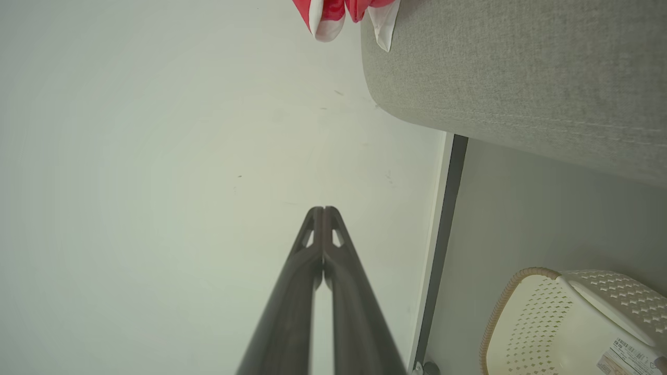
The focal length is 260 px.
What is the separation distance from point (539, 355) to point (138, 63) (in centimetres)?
96.8

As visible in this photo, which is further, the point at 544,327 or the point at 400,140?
the point at 400,140

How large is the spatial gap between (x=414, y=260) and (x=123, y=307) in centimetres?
88.2

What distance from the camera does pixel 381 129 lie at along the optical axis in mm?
612

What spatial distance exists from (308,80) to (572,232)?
0.580 metres

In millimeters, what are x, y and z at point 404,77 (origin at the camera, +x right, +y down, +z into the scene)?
(79, -143, 275)

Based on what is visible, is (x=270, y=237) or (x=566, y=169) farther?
(x=270, y=237)

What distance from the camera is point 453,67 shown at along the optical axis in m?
0.193

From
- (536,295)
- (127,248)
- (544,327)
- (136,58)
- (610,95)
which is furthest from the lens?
(127,248)

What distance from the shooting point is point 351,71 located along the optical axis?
551mm

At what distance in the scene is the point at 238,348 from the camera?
0.841m

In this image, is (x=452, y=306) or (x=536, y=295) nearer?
(x=536, y=295)

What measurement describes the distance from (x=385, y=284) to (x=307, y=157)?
48.2cm

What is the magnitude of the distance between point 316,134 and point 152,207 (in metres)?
0.438

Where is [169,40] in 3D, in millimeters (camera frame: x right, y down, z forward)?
(-319, -329, 482)

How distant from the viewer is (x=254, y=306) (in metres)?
0.778

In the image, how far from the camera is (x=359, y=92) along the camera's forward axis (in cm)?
57.0

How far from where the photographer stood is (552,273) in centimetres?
33.4

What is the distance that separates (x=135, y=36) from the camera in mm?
470

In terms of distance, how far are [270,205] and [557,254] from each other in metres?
0.618

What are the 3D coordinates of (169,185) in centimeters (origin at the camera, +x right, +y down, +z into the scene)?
(-38.9, -5.5, 59.8)

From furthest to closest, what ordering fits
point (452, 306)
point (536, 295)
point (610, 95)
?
point (452, 306), point (536, 295), point (610, 95)

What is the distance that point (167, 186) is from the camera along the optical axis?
0.599m
